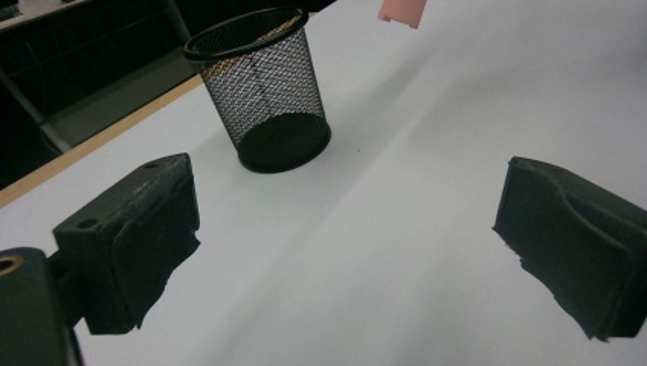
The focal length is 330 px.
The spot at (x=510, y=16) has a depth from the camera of 0.40 m.
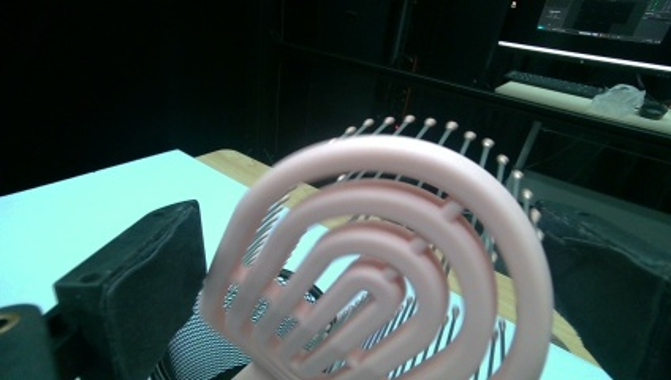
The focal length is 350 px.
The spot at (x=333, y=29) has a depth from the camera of 1.36 m.
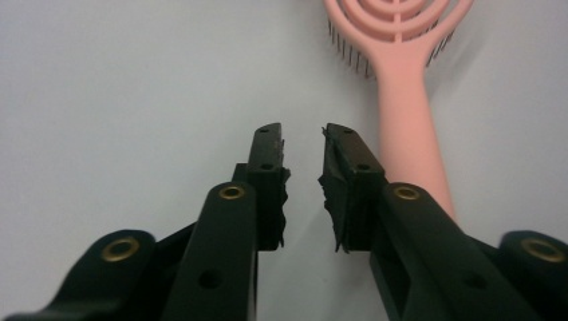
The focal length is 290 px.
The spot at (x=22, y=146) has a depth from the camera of 0.17 m.
